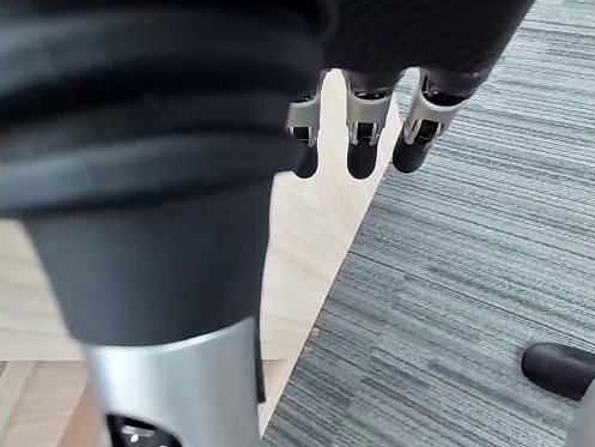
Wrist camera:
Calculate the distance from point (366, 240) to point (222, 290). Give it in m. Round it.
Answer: About 0.62 m
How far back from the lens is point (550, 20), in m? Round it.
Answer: About 0.67 m
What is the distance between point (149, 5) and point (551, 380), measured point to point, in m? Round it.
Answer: About 0.62 m
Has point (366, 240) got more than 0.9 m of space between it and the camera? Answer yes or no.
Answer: No
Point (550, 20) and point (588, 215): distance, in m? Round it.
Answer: About 0.38 m
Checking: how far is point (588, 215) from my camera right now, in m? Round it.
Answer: About 0.55 m
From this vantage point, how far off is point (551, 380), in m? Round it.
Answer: About 0.47 m
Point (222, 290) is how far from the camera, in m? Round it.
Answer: About 0.06 m
